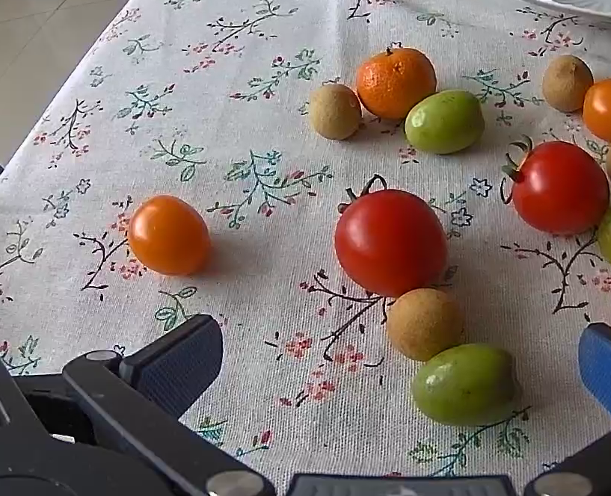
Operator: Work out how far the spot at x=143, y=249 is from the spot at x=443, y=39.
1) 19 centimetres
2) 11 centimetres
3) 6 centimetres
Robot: 1)
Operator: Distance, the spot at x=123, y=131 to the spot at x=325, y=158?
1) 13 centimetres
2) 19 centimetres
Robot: 1)
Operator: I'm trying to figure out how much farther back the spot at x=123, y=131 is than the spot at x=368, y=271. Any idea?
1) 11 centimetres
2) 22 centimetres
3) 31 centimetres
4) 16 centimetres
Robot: 1)
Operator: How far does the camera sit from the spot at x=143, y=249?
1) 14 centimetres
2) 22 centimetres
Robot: 2)
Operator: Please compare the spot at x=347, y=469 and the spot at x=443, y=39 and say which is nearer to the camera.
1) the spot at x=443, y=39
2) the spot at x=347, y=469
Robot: 2)
